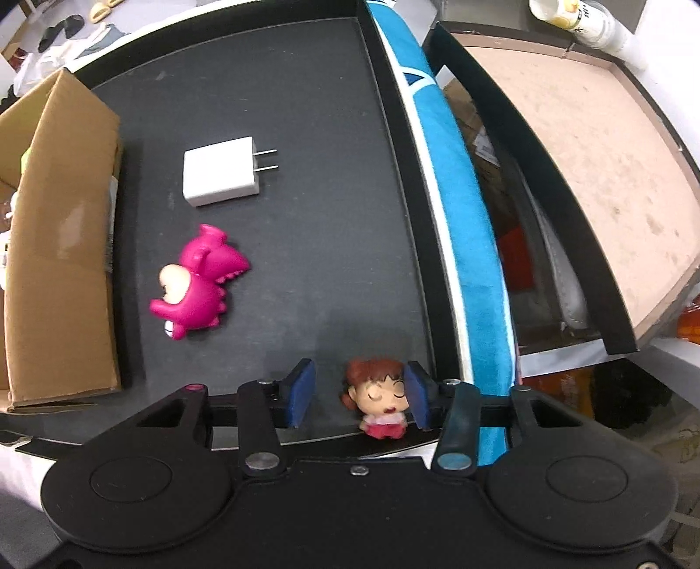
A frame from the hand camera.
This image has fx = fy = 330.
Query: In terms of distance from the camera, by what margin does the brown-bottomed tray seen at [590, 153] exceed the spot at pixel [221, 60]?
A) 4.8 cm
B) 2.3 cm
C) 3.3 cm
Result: A
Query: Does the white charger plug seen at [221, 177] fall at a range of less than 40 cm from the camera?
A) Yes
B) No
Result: A
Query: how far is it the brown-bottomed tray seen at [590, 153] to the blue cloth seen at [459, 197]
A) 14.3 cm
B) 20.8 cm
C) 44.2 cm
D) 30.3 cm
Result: B
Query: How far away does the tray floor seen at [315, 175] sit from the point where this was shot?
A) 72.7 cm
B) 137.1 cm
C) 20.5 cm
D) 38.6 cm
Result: C
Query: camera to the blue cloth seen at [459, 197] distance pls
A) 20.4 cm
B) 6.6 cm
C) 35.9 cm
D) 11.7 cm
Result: A
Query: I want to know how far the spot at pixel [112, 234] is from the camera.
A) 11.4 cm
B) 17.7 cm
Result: B
